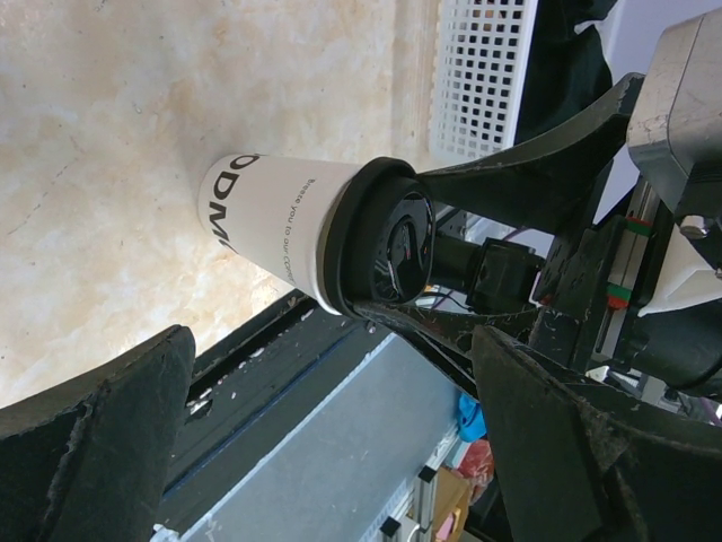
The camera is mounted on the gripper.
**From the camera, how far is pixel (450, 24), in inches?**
About 18.5 in

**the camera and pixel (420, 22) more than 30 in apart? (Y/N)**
N

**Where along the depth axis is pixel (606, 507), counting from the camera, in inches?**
About 3.0 in

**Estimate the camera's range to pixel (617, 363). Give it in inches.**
About 6.5 in

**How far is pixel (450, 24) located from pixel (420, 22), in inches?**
About 1.2 in

